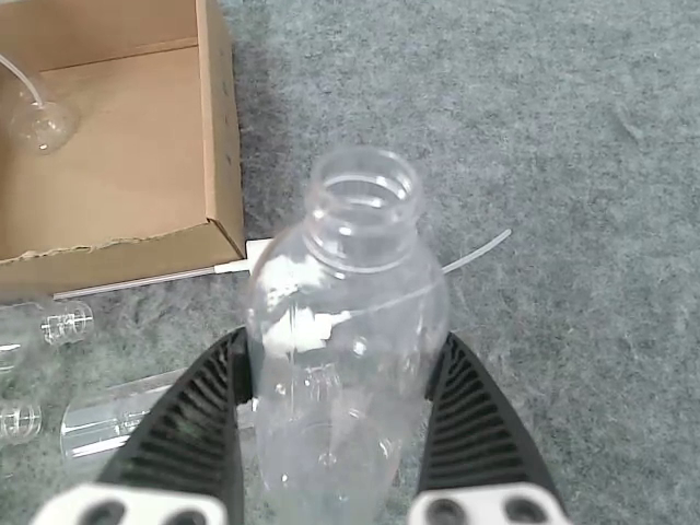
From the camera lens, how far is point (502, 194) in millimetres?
266

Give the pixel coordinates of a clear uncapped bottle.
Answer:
(353,272)

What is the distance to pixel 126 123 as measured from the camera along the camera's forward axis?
29.9 centimetres

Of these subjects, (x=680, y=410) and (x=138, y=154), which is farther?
(x=138, y=154)

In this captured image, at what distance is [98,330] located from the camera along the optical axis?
247mm

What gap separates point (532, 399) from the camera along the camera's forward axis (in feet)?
0.730

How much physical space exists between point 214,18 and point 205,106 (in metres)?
0.076

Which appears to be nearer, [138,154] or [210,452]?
[210,452]

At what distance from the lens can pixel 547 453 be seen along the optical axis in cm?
21.3

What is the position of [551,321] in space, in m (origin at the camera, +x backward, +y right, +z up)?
(-0.237, 0.091, -0.028)

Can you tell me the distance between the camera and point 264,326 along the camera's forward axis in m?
0.122

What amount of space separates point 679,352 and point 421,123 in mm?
177

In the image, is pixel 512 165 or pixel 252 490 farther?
pixel 512 165

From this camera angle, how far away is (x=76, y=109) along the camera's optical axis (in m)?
0.304

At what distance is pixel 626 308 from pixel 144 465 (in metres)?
0.225

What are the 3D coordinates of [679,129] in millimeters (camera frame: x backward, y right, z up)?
(-278, 179, 75)

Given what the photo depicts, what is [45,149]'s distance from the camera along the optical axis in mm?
293

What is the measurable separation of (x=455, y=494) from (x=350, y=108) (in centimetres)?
25.4
